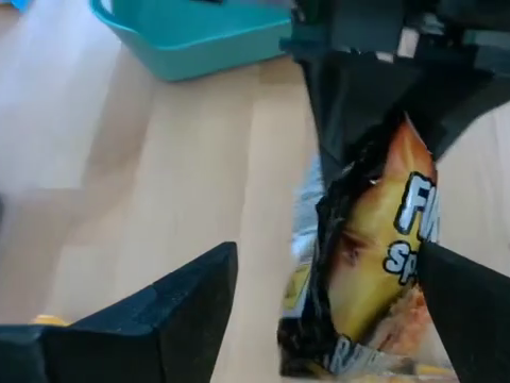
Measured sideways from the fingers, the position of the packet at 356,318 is 1.1 cm right.
